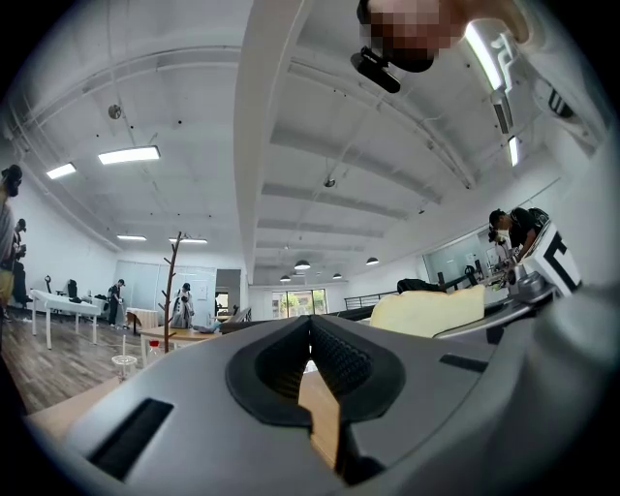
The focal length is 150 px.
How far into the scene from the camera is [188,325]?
153.1cm

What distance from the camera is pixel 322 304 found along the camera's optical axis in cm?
638.4

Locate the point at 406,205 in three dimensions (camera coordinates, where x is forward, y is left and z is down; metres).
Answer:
(4.784, -3.588, -1.502)

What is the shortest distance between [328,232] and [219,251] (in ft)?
13.965

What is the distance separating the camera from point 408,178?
3.404m

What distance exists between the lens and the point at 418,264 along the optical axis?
20.320ft

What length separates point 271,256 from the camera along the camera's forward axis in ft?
21.730

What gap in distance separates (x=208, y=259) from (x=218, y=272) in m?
0.618

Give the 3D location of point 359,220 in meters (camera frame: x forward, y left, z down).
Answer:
(5.436, -1.927, -0.995)

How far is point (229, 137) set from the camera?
206.8 centimetres

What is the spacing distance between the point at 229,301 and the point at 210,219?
2.986 m

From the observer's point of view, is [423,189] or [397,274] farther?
[397,274]

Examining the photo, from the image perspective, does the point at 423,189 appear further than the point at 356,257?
No

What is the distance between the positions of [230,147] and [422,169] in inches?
179.49

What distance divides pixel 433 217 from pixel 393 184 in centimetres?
324.1

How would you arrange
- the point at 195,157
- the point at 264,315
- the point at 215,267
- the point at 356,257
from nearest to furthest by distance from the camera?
the point at 195,157
the point at 215,267
the point at 264,315
the point at 356,257

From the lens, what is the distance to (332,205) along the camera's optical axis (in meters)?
4.445

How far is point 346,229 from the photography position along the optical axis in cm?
591.0

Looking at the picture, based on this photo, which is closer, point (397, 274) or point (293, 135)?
point (293, 135)

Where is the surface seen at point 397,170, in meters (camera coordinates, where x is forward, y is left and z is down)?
(3.103, -2.191, -1.905)

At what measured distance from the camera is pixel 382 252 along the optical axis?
22.096 ft

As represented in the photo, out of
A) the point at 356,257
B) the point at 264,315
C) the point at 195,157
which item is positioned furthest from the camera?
the point at 356,257

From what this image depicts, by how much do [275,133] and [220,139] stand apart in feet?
3.343
